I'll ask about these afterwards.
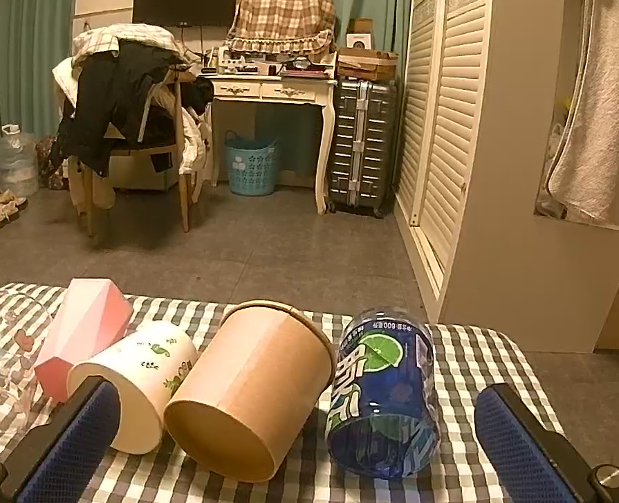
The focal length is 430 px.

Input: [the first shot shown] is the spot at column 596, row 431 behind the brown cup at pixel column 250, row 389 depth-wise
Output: yes
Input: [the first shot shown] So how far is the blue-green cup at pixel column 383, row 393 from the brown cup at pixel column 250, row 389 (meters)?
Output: 0.07
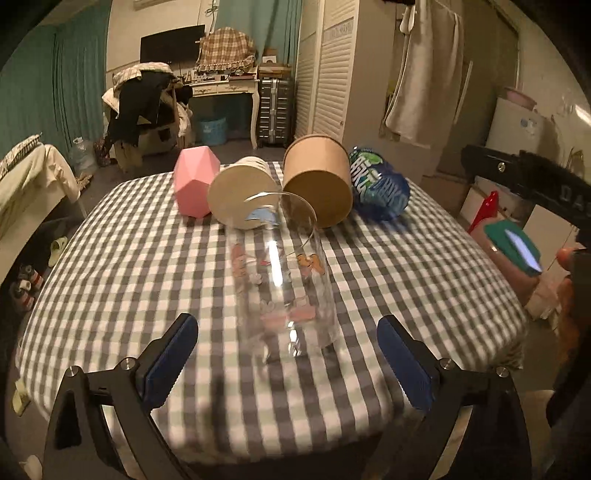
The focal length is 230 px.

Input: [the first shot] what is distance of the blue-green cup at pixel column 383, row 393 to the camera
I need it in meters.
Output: 0.23
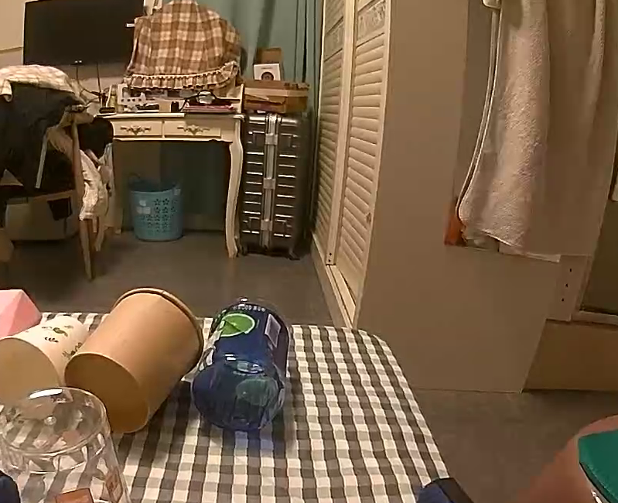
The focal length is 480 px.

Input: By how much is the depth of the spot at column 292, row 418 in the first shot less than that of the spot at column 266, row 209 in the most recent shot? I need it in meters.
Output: 2.08
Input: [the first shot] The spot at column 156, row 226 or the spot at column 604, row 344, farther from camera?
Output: spot at column 156, row 226
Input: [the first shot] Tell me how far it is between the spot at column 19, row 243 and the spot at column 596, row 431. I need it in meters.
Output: 2.30
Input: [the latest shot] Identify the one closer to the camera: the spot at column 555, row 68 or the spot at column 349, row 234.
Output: spot at column 555, row 68
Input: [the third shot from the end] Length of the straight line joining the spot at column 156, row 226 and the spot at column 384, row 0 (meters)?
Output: 1.79
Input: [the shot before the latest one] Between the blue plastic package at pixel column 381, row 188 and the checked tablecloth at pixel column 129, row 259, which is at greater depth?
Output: blue plastic package
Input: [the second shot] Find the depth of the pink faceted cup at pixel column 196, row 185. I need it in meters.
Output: 0.22
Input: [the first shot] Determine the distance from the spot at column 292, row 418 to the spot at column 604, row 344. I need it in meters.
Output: 1.46
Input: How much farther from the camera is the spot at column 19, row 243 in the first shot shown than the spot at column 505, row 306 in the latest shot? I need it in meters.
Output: 0.34
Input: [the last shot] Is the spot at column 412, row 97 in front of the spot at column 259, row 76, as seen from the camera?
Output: yes
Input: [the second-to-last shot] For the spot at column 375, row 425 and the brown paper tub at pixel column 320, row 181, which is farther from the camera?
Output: brown paper tub at pixel column 320, row 181
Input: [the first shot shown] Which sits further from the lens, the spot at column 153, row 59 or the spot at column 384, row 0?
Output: spot at column 384, row 0
